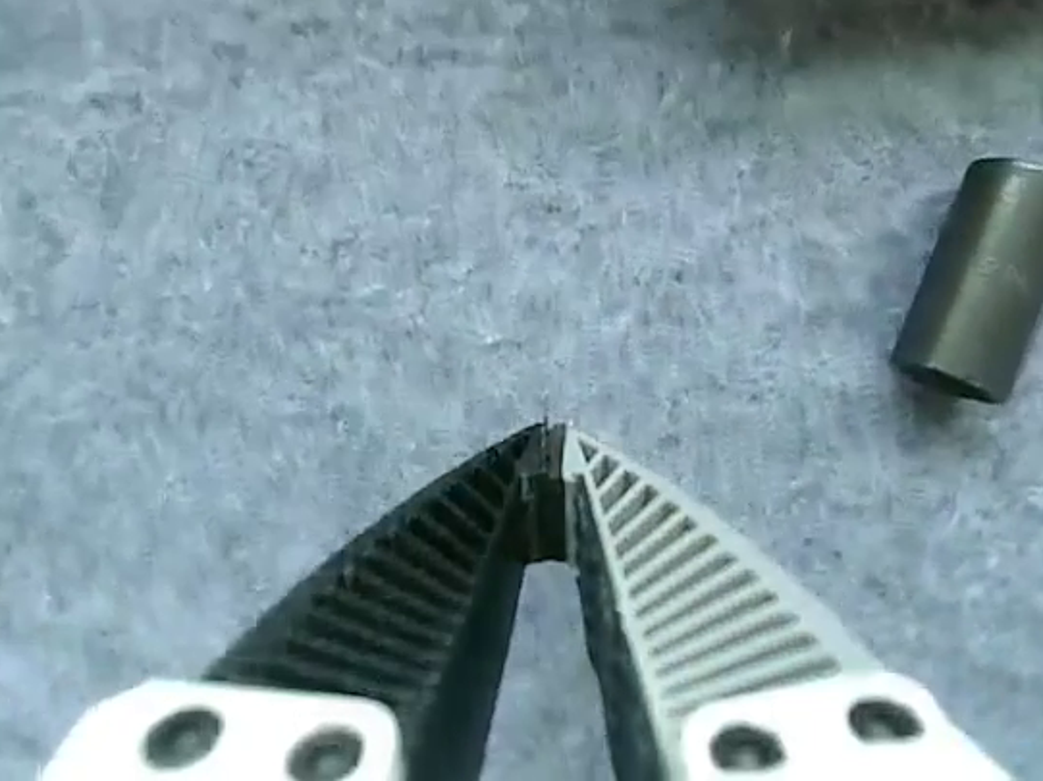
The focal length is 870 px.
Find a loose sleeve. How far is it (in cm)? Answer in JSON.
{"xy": [986, 282], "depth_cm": 12.1}
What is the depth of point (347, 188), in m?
0.141
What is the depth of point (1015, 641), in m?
0.129
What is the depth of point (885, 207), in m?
0.135
